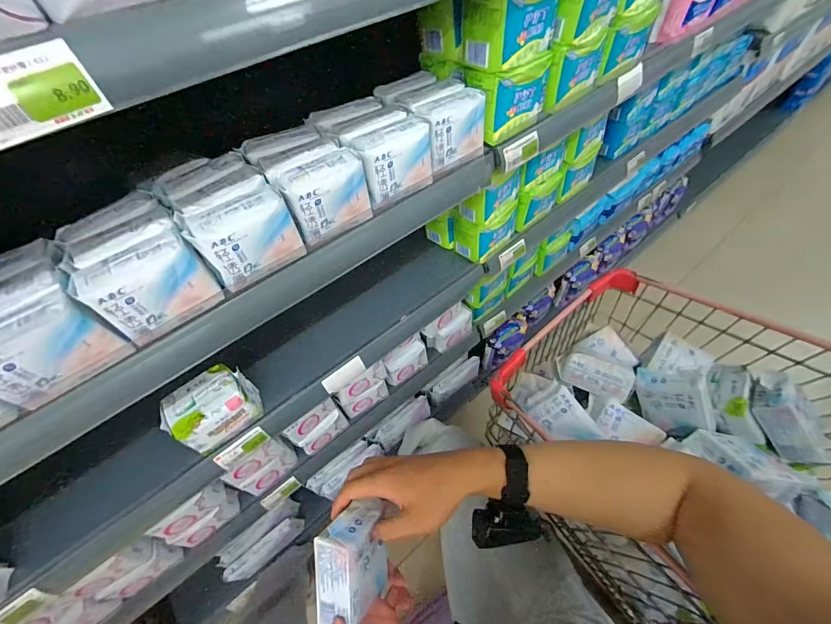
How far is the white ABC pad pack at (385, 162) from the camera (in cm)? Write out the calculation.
Edge pixels: (357, 154), (428, 125)
Physical span ≈ 10.4 cm
Apparent span = √((428 - 357)² + (154 - 125)²) = 77 px
Focal length ≈ 350 px
Distance = focal length × physical span / apparent span = 350 × 10.4 / 77 = 47.3 cm
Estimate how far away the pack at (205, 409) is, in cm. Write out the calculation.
Edge pixels: (170, 436), (251, 382)
Physical span ≈ 15.1 cm
Apparent span = √((251 - 170)² + (436 - 382)²) = 97 px
Distance = focal length × physical span / apparent span = 350 × 15.1 / 97 = 54.5 cm
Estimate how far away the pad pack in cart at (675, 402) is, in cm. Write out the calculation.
Edge pixels: (637, 401), (711, 401)
Physical span ≈ 11.2 cm
Apparent span = 711 - 637 = 74 px
Distance = focal length × physical span / apparent span = 350 × 11.2 / 74 = 53.0 cm
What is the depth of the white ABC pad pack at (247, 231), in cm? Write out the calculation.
Edge pixels: (206, 186), (257, 280)
Physical span ≈ 12.3 cm
Apparent span = √((257 - 206)² + (280 - 186)²) = 107 px
Distance = focal length × physical span / apparent span = 350 × 12.3 / 107 = 40.2 cm
